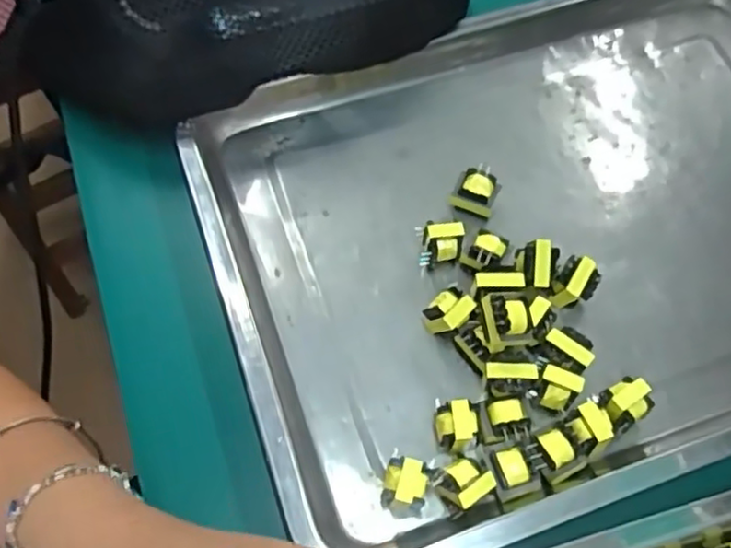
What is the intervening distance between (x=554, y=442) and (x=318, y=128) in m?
0.23

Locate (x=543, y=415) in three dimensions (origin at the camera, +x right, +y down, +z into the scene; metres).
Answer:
(0.086, 0.069, 0.306)

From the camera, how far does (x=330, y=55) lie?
0.38m

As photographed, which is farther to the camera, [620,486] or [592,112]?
[592,112]

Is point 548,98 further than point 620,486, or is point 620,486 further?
point 548,98

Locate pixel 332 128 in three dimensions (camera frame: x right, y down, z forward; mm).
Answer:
(-19, -87, 403)

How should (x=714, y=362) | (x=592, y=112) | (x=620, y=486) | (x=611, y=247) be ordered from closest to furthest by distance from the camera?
(x=620, y=486)
(x=714, y=362)
(x=611, y=247)
(x=592, y=112)

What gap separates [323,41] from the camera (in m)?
0.38

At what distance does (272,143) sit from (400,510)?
0.23 meters

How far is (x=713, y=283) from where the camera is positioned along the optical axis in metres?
0.35

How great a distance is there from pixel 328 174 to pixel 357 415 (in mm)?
149

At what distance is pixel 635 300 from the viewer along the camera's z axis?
13.77 inches

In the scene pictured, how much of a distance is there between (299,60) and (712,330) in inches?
10.61

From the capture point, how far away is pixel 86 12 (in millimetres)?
384

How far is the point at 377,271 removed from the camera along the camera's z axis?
356 mm

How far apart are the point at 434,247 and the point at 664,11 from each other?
24.5 centimetres

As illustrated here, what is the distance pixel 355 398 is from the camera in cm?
31.7

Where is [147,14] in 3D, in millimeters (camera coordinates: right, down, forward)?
(-122, -145, 385)

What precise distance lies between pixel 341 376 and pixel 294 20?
0.672 feet

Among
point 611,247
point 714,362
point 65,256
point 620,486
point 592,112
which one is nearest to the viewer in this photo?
point 620,486

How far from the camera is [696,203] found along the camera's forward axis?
0.38 meters

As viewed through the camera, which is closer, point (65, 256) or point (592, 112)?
point (592, 112)

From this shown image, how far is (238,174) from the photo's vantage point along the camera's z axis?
38.4 cm
